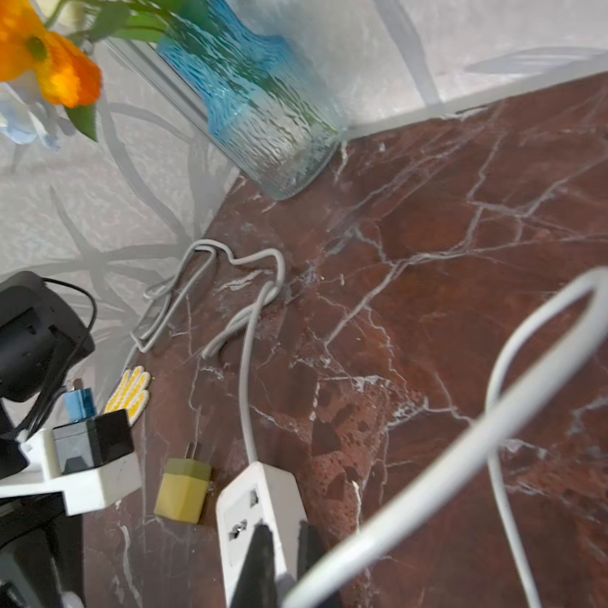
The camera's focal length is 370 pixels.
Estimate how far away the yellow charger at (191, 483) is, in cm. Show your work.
Physical size ≈ 4.2 cm
Edges: (163, 476), (208, 488)
Apparent size = √((208 - 163)² + (488 - 476)²) = 47 px
Distance = focal length · physical size / apparent size = 370 · 4.2 / 47 = 33.1 cm
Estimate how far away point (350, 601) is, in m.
0.193
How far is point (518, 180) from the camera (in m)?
0.233
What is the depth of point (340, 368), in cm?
27.1
